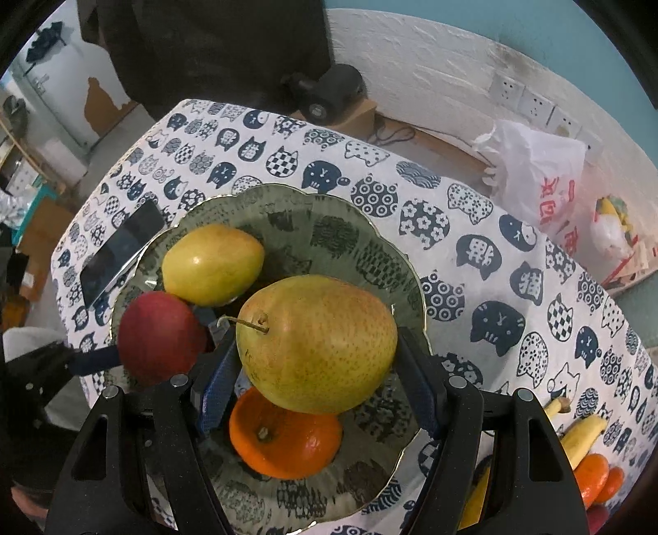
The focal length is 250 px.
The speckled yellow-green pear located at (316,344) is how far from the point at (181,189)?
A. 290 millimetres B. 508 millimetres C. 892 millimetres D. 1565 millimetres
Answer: A
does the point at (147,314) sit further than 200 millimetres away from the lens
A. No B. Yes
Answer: A
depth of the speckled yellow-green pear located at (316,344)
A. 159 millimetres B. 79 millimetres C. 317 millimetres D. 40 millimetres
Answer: B
